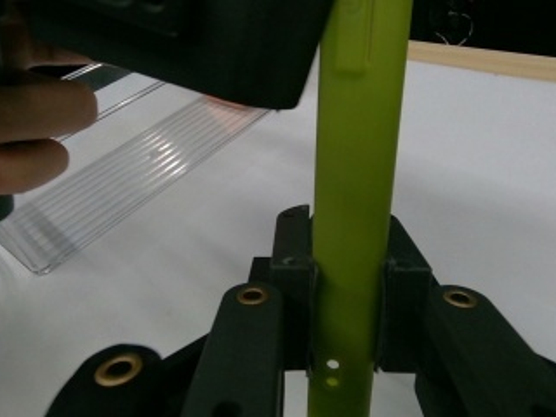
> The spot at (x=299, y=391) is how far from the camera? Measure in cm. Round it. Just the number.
17
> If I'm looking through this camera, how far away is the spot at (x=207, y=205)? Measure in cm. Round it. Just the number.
27
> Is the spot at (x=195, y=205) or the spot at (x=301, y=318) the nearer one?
spot at (x=301, y=318)
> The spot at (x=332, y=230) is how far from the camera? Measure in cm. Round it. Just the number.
8
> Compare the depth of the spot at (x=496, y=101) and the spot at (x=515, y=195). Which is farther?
spot at (x=496, y=101)
